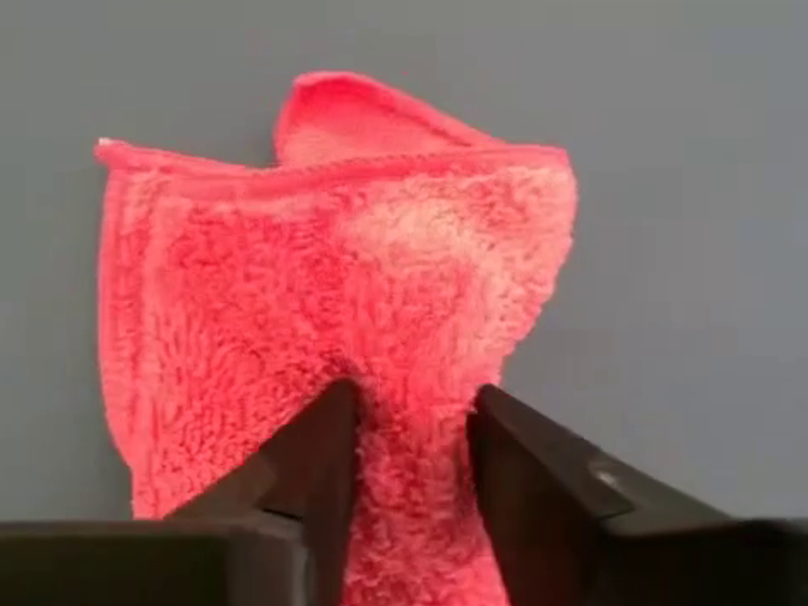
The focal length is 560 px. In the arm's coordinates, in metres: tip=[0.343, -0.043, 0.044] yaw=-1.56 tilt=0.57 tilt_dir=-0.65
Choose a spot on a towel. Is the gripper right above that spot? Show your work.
Towel: pixel (409, 449)
Spot straight below the gripper: (410, 410)
Gap right in the image ≈ 0.000 m
Gap up in the image ≈ -0.007 m
Image right, in the arm's axes = (cos(yaw), sin(yaw)) = (cos(-1.56), sin(-1.56)) = (0.011, -1.000)
Image up, in the arm's axes = (-sin(yaw), cos(yaw)) = (1.000, 0.011)
Move = gap right · image right + gap up · image up = 0.000 · (0.011, -1.000) + (-0.007) · (1.000, 0.011) = (-0.007, 0.000) m
Goal = tip + move = (0.343, -0.043) + (-0.007, 0.000) = (0.336, -0.043) m
Distance to move = √((-0.007)² + 0.000²) = 0.007 m
Lined up (within 0.02 m)? 0.007 < 0.02, so yes
